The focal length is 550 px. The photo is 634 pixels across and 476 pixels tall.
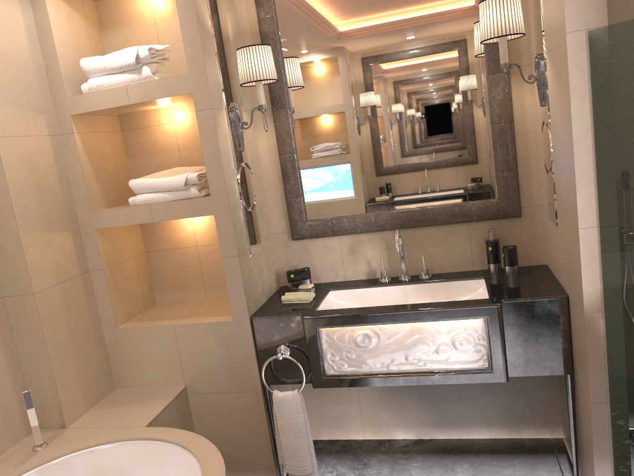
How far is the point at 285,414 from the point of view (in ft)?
7.93

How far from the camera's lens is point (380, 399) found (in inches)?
112

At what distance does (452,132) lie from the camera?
101 inches

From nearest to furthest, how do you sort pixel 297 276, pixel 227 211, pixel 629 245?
pixel 227 211
pixel 297 276
pixel 629 245

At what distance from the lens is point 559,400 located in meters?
2.64

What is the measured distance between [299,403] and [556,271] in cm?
125

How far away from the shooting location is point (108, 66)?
2399 mm

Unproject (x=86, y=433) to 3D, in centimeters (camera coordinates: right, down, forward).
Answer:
(-95, 81, 228)

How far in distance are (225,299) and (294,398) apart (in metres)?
0.72

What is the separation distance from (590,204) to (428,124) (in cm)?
95

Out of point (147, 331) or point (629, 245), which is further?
point (629, 245)

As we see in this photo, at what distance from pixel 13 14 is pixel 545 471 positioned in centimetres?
302

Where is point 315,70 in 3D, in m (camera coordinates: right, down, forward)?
(-0.01, -0.81, 2.65)

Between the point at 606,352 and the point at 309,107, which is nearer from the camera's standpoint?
the point at 606,352

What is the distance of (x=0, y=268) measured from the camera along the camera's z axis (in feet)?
7.43

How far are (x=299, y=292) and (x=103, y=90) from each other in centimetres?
126

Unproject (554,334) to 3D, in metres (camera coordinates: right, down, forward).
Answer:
(0.94, 0.38, 2.17)

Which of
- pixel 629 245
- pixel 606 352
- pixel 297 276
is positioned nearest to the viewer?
pixel 606 352

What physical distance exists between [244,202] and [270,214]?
0.34m

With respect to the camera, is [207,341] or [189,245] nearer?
[207,341]

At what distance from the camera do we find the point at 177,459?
2089mm

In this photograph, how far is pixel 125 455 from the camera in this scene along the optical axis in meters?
2.18

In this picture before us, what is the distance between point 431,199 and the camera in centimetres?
265
